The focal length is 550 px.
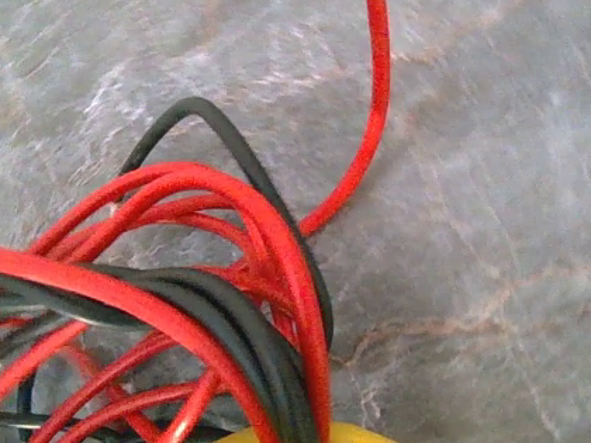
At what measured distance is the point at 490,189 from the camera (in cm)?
10.1

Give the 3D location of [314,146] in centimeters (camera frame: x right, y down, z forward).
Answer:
(0.4, -1.6, 11.8)

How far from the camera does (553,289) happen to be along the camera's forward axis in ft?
0.311

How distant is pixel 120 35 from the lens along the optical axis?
0.145m

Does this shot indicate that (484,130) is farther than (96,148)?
No

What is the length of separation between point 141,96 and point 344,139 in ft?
0.185

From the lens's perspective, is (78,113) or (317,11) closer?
(317,11)

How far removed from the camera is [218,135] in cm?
12.4

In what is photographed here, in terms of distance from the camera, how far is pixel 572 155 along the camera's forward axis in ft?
0.315

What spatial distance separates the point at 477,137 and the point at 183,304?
6.4cm

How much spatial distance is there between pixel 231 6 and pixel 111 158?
4.8cm

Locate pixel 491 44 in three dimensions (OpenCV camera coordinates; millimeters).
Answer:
(37, -34, 104)

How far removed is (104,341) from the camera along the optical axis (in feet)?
0.446

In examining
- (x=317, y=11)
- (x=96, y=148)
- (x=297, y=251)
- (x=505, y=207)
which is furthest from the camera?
(x=96, y=148)

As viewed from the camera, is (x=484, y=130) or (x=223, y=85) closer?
(x=484, y=130)

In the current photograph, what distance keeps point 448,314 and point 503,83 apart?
0.146 feet

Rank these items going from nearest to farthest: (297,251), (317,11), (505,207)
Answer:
(297,251), (505,207), (317,11)

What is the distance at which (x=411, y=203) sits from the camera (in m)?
0.107

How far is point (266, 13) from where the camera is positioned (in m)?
0.127

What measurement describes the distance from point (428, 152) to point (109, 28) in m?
0.092

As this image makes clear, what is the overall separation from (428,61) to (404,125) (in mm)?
14

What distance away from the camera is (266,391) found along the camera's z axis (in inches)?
2.66

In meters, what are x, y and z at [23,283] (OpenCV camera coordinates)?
(-0.040, 0.009, 0.081)
